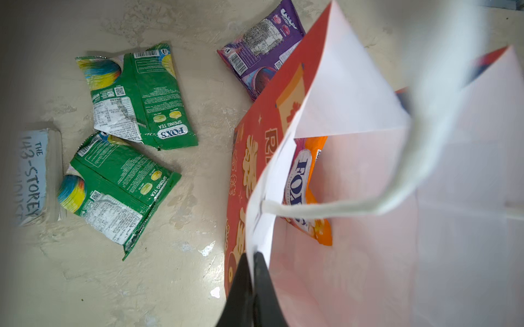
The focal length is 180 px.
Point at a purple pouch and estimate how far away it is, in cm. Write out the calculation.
Pixel: (255, 55)
Endpoints: (235, 75), (301, 24)
Size in pixels = √((301 − 235)² + (75 − 24)²) = 83 px
True size ≈ 15.0 cm
Distance = focal length × true size / size in pixels = 180 × 15.0 / 83 = 32.5 cm
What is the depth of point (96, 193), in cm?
26.0
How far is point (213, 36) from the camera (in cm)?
32.8
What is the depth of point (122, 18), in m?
0.308
